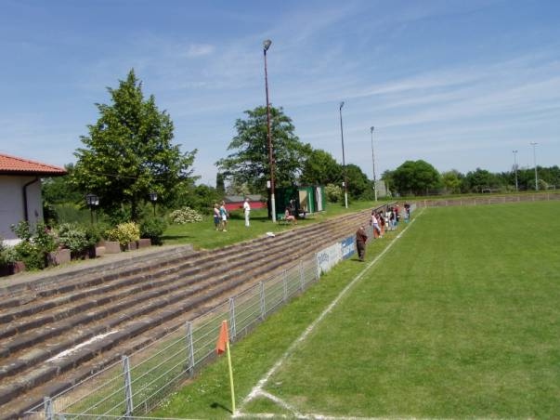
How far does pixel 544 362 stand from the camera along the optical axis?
869cm

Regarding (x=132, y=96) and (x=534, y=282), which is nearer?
(x=534, y=282)

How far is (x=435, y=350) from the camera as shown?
9711 mm

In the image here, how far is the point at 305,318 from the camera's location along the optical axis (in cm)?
1309

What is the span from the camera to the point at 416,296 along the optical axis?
48.3ft

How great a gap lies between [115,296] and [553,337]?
9570mm

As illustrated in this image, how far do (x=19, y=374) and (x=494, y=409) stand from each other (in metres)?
7.17

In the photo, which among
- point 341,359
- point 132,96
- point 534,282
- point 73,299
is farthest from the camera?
point 132,96

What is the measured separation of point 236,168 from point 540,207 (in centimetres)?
3600

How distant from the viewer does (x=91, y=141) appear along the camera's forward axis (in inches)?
826

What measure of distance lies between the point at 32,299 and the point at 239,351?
14.8ft

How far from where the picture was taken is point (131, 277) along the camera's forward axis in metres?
14.2

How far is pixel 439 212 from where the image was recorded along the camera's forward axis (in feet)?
199

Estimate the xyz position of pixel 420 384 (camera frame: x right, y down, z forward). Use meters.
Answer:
(2.16, 2.68, 8.07)

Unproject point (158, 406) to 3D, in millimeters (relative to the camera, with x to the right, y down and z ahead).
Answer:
(-1816, 2932, 7836)

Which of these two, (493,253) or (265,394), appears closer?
(265,394)

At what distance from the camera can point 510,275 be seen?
676 inches

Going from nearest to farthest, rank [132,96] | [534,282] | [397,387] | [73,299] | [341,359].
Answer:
[397,387] < [341,359] < [73,299] < [534,282] < [132,96]

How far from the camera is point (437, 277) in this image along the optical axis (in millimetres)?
17672

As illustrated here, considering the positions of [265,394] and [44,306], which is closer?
[265,394]

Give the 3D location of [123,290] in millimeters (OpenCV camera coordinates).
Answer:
(-3977, 2036, 13305)

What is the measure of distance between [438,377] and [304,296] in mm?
8041

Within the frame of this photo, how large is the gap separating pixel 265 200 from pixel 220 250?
24046mm
